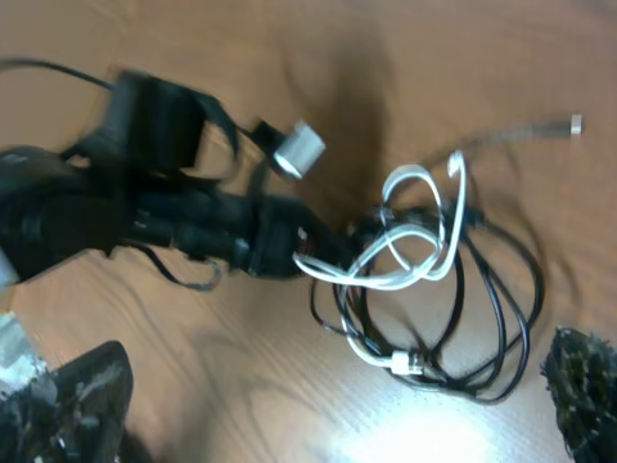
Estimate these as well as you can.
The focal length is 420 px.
Operator: Which is further into the scene, point (187,364) or point (526,199)?
Robot: point (187,364)
Operator: Range to point (459,248) in centimetres?
Robot: 34 cm
Operator: Can you tell me whether point (584,372) or point (95,203) is closer to the camera?
Robot: point (584,372)
